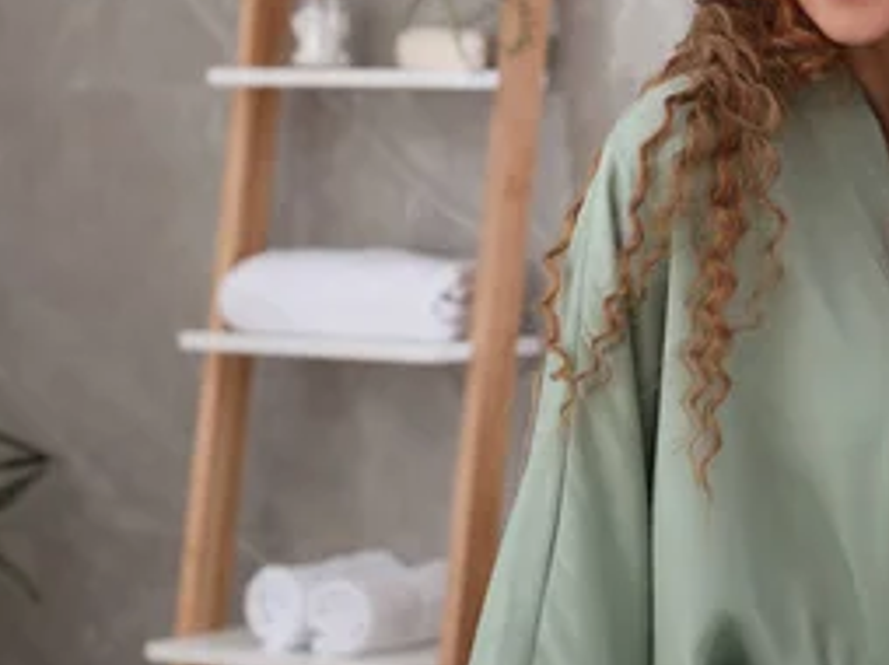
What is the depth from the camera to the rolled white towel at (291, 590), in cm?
390.2
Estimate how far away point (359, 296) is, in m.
3.92
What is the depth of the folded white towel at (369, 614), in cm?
385.7
